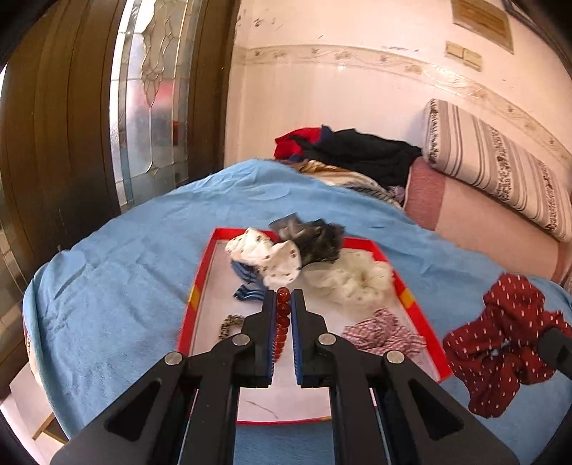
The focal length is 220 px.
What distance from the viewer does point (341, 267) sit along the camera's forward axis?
271 mm

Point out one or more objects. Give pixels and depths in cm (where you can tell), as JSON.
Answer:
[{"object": "red bead bracelet", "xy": [282, 315]}, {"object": "striped pillow", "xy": [501, 165]}, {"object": "red-rimmed tray", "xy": [200, 286], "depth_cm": 23.6}]

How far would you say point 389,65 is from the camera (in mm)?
591

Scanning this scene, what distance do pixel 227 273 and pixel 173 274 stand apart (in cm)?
7.2

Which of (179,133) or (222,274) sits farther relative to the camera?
(179,133)

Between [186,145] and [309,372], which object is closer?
[309,372]

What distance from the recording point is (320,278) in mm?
255

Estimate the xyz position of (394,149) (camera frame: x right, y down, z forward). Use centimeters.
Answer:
(37.9, -31.0, 64.4)

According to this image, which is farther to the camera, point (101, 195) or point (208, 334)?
point (101, 195)

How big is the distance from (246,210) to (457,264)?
485mm

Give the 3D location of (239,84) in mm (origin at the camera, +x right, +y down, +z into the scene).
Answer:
(-225, -773, 884)

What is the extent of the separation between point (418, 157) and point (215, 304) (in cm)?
74.0

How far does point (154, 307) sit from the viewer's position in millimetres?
210

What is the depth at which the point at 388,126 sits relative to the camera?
71.8 cm

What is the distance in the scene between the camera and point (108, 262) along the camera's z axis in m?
0.252

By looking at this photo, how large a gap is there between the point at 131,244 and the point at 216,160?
0.842 meters

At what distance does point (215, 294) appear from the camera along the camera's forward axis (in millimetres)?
245

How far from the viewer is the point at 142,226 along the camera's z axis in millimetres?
341
